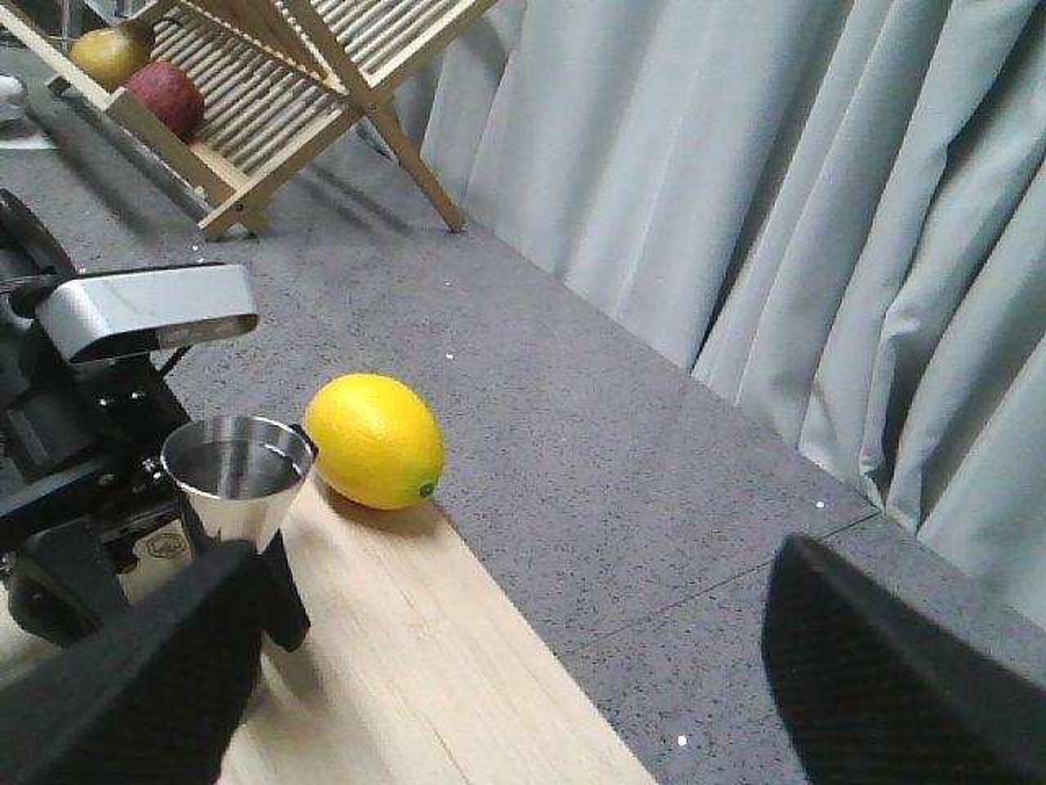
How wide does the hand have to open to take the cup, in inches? around 1.7 in
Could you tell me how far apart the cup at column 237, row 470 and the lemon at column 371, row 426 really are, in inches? around 5.3 in
